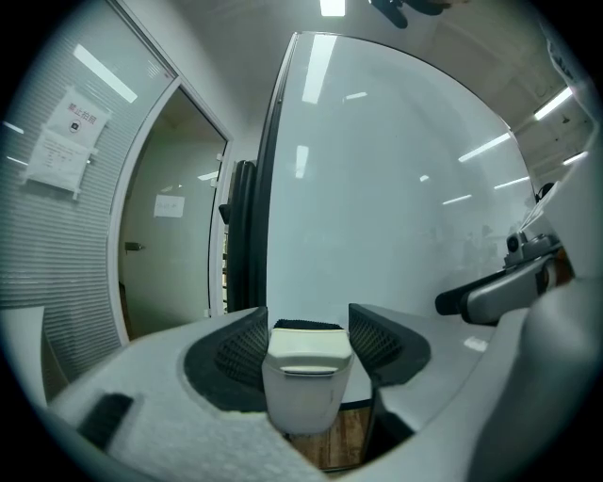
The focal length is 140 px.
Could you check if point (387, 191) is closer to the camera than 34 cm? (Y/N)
Y
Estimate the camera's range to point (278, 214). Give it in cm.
I'd say 14.8 cm.
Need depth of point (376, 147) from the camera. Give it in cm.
Maybe 15.5 cm.
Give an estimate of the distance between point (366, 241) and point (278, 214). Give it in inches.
About 4.0 in apart.
